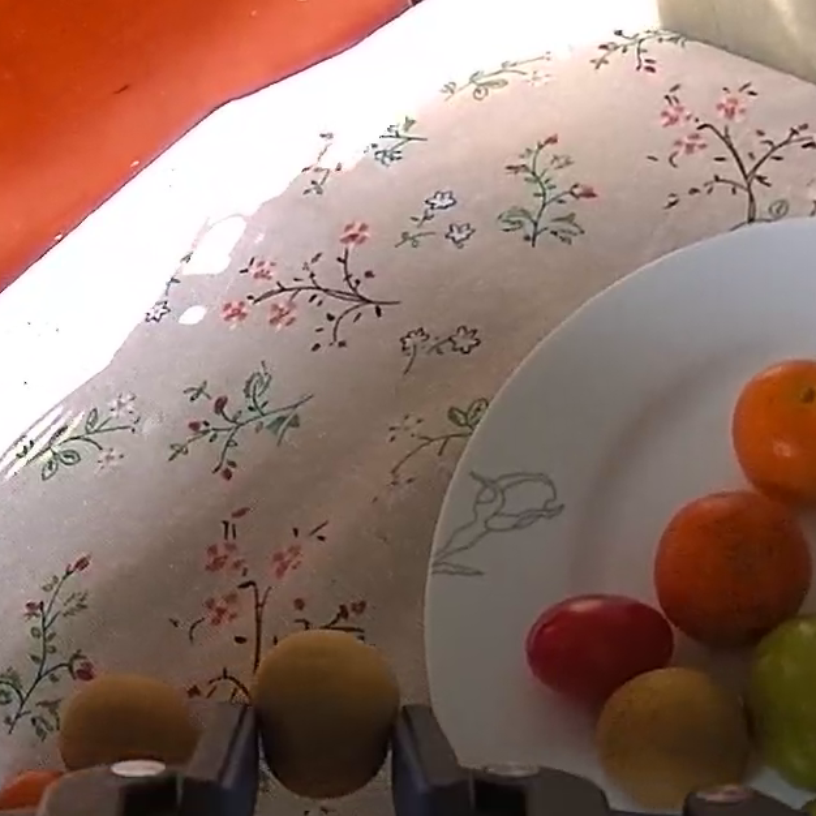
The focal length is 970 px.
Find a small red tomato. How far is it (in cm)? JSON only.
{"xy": [589, 643], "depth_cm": 17.7}
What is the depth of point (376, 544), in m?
0.234
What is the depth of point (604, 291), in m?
0.257
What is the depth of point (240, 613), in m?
0.238
